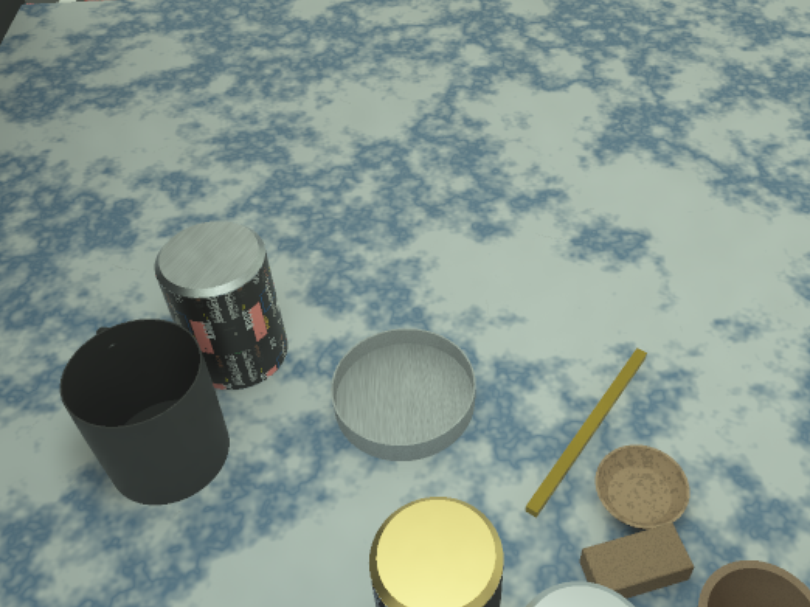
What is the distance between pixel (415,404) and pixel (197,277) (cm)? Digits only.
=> 17.8
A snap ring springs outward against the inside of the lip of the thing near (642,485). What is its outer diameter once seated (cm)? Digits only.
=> 5.8
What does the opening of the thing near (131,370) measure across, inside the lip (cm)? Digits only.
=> 8.3
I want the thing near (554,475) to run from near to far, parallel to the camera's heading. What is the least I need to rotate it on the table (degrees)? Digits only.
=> 41
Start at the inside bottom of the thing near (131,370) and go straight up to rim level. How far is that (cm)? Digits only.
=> 8.7
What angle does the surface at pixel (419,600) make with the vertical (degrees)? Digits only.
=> 90
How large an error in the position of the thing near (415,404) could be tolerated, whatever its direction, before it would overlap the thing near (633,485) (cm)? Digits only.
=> 9.7
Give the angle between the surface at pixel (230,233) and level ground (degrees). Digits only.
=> 0
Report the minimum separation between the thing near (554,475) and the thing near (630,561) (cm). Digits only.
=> 4.0
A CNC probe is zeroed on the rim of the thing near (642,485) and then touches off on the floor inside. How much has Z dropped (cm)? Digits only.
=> 1.1
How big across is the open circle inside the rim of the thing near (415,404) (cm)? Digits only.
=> 10.2
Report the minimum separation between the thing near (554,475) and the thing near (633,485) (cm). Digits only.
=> 1.9
